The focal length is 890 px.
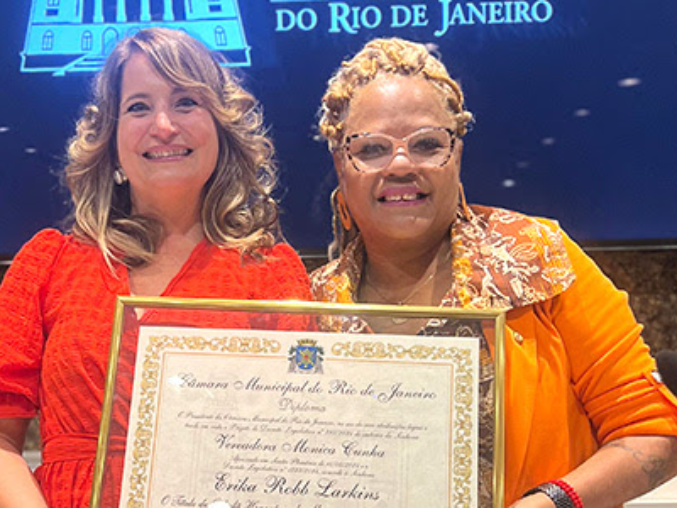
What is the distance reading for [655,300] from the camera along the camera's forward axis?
331 centimetres

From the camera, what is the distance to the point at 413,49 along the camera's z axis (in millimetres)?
1371

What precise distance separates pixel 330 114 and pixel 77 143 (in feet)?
1.43

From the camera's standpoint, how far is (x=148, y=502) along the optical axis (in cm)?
113

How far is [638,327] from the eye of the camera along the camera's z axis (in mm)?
1362

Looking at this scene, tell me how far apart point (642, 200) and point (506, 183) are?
1.59 ft

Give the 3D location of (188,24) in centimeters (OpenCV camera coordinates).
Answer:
(-50, -77, 297)

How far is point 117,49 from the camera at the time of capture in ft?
4.74

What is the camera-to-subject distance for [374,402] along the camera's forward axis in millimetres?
1158

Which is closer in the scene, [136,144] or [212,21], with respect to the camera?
[136,144]

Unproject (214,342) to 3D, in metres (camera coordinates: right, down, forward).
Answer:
(-0.17, 0.12, 1.20)

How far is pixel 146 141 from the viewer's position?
1401 mm

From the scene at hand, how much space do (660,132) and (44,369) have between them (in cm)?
245

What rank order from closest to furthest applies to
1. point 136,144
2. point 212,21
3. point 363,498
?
point 363,498 → point 136,144 → point 212,21

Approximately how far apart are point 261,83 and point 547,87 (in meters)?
0.98

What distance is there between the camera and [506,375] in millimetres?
1291

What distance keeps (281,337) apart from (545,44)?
221 centimetres

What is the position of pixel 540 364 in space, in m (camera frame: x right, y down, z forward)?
(0.29, 0.16, 1.32)

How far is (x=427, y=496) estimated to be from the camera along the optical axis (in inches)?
43.9

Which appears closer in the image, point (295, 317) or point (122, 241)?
point (295, 317)

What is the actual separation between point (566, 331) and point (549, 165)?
1.86 m

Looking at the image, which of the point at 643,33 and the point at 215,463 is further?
the point at 643,33

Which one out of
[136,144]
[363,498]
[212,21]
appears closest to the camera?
[363,498]
